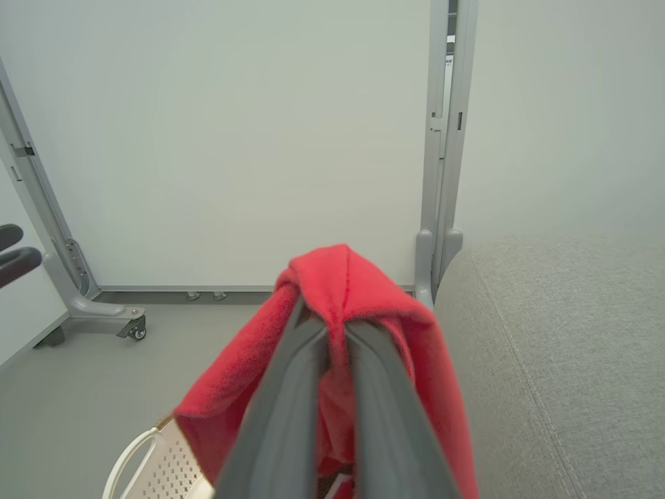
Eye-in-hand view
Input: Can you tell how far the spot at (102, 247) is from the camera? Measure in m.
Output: It's roughly 0.925 m from the lens.
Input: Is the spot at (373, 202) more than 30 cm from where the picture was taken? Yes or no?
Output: yes
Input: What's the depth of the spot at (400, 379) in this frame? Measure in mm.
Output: The spot at (400, 379) sits about 68 mm away.
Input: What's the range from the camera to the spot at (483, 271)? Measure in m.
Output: Looks like 0.470 m.
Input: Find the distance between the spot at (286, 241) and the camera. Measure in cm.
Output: It's roughly 86.9 cm from the lens.
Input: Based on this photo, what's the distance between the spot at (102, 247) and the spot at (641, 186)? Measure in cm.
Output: ~132.5 cm
